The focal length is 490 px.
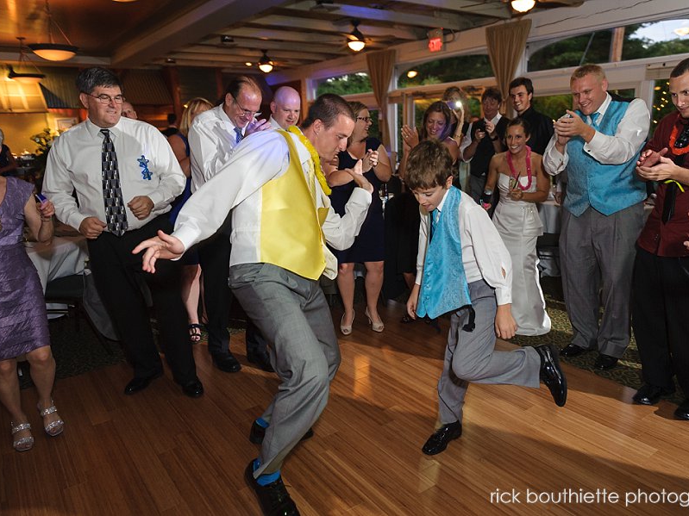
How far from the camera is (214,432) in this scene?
8.42 feet

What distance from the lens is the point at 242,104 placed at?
10.0ft

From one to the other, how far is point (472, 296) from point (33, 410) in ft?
8.42

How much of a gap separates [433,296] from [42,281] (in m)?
2.78

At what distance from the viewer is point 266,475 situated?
189 cm

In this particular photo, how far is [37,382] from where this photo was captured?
8.42ft

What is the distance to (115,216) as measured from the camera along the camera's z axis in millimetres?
2685

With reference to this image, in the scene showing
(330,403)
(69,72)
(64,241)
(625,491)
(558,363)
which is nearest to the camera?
(625,491)

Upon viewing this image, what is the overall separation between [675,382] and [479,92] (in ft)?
21.2

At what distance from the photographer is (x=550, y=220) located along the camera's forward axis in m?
5.18

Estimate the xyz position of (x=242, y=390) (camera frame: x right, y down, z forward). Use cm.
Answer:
(-61, 80, 299)

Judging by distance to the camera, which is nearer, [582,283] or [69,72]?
[582,283]

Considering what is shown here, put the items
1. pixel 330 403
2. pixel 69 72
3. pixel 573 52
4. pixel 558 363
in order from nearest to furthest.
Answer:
pixel 558 363 → pixel 330 403 → pixel 573 52 → pixel 69 72

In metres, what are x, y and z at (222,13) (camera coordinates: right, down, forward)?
(-1.61, -3.23, 6.57)

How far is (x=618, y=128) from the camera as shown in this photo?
275 cm

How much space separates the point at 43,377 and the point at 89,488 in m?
0.69

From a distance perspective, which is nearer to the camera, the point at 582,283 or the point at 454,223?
the point at 454,223

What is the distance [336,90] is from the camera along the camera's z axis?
478 inches

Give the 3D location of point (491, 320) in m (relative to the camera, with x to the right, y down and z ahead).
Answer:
(0.66, 0.28, 2.18)

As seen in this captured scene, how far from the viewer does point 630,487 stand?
199 cm

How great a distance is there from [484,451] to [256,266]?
4.51ft

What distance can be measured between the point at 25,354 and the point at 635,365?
350 centimetres

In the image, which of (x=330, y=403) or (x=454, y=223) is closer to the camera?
(x=454, y=223)
